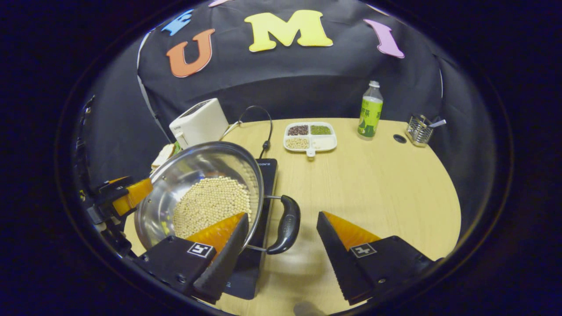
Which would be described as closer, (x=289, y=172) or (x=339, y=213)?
(x=339, y=213)

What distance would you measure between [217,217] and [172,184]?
14.8cm

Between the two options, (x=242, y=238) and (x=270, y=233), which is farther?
(x=270, y=233)

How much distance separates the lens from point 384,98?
0.490 m

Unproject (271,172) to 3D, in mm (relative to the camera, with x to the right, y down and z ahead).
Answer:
(-22, 25, 286)

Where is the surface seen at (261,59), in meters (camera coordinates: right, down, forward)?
(-0.087, -0.470, 0.425)

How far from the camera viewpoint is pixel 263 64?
17.32 inches

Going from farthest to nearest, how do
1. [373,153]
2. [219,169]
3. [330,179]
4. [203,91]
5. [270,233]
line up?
[203,91] > [373,153] > [330,179] > [219,169] > [270,233]

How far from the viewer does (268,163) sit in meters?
0.304

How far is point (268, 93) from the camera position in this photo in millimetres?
541

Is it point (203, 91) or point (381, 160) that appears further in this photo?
point (203, 91)

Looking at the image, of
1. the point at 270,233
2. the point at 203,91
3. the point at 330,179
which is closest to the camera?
the point at 270,233

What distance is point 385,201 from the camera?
0.786 feet

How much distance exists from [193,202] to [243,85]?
54.2 centimetres

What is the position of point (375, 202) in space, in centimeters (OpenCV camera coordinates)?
(20.2, 10.2, 24.5)

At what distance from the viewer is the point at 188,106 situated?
55.6 cm

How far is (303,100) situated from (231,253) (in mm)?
632

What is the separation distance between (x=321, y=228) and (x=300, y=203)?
0.503ft

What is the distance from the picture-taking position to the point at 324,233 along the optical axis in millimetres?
115

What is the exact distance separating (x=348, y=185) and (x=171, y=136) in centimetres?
98.2

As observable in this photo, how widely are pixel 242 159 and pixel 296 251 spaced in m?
0.209

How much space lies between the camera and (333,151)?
384mm

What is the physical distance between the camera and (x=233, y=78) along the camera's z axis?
0.474 m
